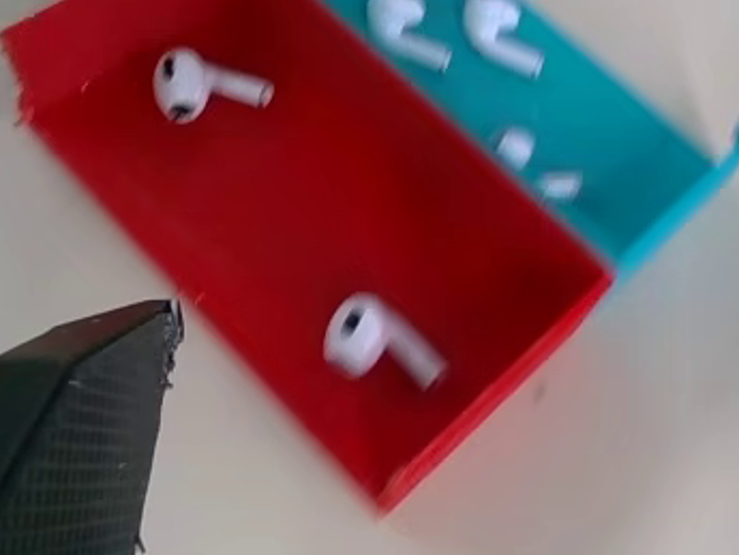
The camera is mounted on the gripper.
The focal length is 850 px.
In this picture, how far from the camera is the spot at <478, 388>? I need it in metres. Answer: 0.221m
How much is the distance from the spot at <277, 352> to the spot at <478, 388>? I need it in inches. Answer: 2.1in
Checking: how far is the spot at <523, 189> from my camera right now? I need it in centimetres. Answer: 22.0cm
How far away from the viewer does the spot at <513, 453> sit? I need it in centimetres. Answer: 21.8cm
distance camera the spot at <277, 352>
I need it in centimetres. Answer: 22.3cm
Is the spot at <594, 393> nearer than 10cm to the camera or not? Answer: No
